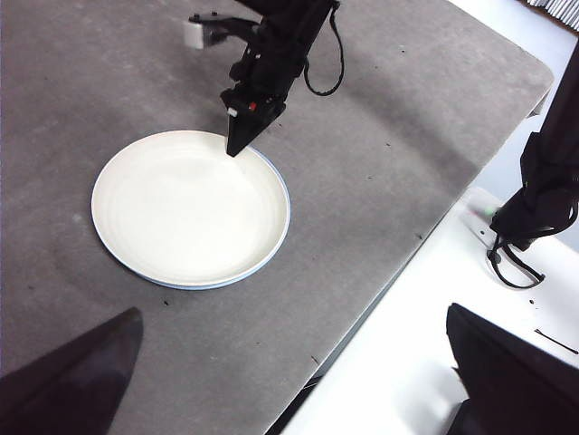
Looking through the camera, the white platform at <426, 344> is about 45.0 centimeters away.
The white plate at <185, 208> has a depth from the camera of 47.3 centimeters.
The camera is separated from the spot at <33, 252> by 40.8 centimeters.
